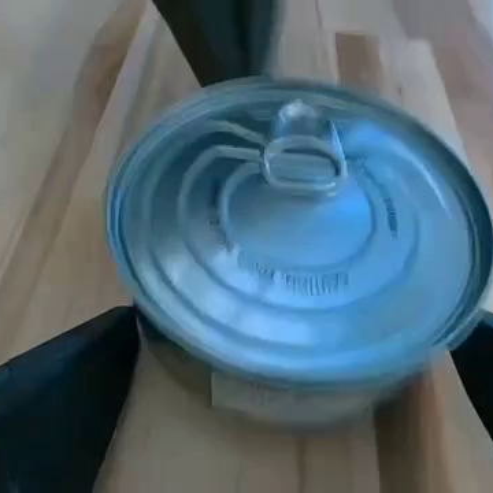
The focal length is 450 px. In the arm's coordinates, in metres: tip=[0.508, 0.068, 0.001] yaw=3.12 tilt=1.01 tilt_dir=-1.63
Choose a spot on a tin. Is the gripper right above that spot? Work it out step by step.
Tin: pixel (299, 225)
Going straight down, the gripper lands at: (297, 322)
Offset right in the image ≈ -0.003 m
Offset up in the image ≈ 0.009 m
Image right, in the arm's axes = (cos(yaw), sin(yaw)) = (cos(3.12), sin(3.12)) = (-1.000, 0.022)
Image up, in the arm's axes = (-sin(yaw), cos(yaw)) = (-0.022, -1.000)
Move = offset right · image right + offset up · image up = -0.003 · (-1.000, 0.022) + 0.009 · (-0.022, -1.000) = (0.003, -0.009) m
New position = tip + move = (0.508, 0.068) + (0.003, -0.009) = (0.511, 0.059) m
Distance to move = √(0.003² + (-0.009)²) = 0.009 m
Lined up (within 0.02 m)? 0.009 < 0.02, so yes
